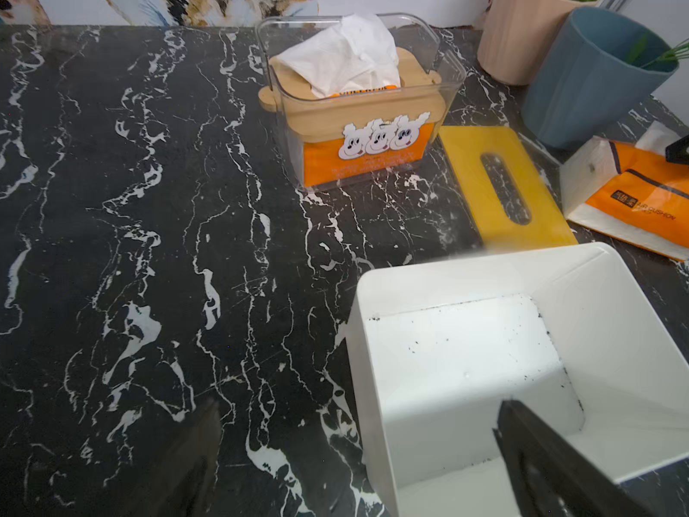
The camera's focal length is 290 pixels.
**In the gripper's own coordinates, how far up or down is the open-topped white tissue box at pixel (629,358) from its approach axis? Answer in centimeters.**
Down 7.6 cm

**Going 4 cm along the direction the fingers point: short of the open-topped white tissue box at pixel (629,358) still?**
Yes

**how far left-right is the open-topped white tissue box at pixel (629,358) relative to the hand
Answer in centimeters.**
Right 20.0 cm

